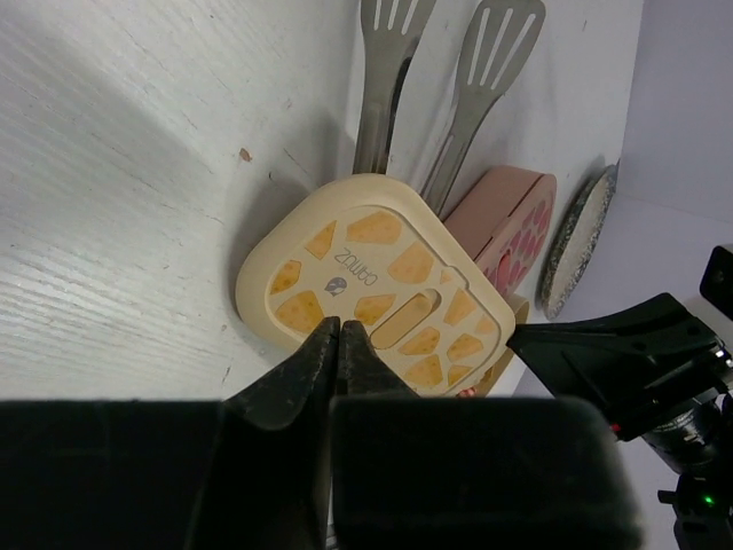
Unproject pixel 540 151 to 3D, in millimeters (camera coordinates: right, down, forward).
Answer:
(190, -133, 467)

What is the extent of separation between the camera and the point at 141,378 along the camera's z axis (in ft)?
0.61

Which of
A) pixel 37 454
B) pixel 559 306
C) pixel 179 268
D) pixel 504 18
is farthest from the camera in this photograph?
pixel 559 306

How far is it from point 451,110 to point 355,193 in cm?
14.1

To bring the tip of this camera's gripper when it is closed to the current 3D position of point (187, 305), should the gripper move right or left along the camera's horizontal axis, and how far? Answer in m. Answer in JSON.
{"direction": "left", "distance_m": 0.067}

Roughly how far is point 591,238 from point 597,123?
0.30 meters

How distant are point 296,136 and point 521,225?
0.21 m

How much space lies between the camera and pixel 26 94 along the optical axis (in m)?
0.12

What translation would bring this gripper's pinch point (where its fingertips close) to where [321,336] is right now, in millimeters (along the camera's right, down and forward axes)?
(-5, -1, -25)

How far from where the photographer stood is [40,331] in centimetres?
14.6

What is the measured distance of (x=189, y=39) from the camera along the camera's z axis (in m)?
0.15

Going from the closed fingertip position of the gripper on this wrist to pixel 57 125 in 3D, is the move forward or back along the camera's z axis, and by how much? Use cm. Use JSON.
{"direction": "back", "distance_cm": 2.1}

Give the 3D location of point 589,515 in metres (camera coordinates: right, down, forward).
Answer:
(0.015, 0.015, 0.029)

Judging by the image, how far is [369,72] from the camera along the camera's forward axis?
201 millimetres

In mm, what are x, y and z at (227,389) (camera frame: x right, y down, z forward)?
(-67, 56, 230)

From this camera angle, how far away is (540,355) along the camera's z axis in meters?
0.29

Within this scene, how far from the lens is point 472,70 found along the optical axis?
0.27 m

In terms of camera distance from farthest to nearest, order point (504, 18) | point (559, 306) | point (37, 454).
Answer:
point (559, 306)
point (504, 18)
point (37, 454)

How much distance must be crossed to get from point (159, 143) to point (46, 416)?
14.1 centimetres

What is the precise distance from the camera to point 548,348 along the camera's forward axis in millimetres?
291

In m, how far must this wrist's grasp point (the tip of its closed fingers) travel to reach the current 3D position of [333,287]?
0.07

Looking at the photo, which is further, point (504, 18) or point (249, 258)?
point (504, 18)

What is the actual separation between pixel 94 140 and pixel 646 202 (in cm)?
107.8

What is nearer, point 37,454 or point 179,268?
point 37,454

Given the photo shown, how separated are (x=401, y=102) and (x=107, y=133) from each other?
6.31 inches

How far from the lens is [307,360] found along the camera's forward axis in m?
0.10

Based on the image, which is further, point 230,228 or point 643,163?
point 643,163
